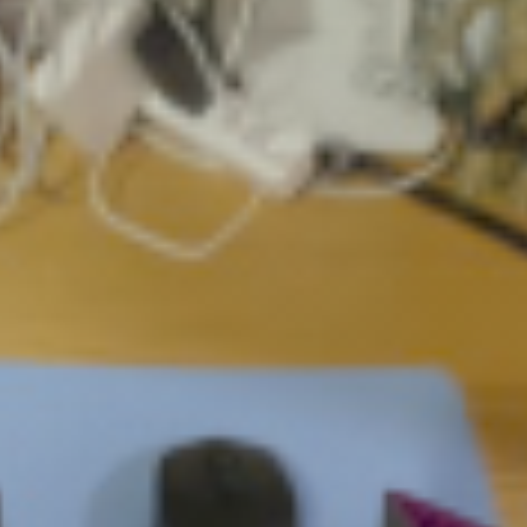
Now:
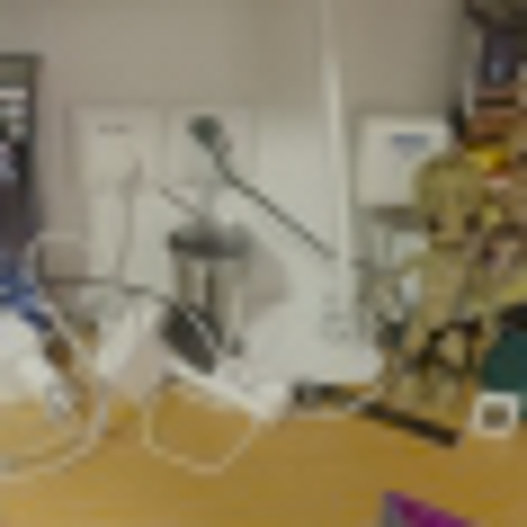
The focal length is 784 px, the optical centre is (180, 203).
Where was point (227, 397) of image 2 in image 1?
[221, 150]
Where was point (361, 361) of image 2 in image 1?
[414, 125]
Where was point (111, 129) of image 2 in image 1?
out of view
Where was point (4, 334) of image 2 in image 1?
out of view
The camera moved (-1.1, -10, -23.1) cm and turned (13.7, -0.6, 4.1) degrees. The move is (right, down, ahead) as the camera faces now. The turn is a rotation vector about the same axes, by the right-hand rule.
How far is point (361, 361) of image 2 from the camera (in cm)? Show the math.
In image 1: (414, 125)
Lens distortion: too large to triangulate
Depth ≈ 79.1 cm
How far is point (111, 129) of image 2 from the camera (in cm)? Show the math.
In image 1: out of view, so can't triangulate
Depth ≈ 79.2 cm
